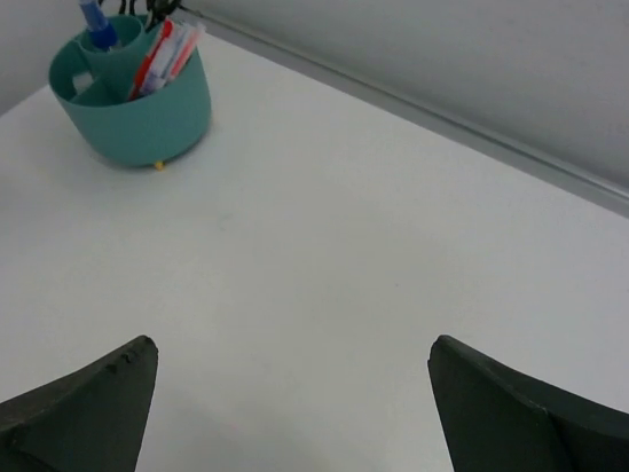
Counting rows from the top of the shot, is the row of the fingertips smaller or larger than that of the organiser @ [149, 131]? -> larger
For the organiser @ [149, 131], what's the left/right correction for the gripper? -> 141 millimetres to the left
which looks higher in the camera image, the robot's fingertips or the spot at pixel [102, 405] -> the robot's fingertips
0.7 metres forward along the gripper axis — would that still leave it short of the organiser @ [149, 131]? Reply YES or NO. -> NO
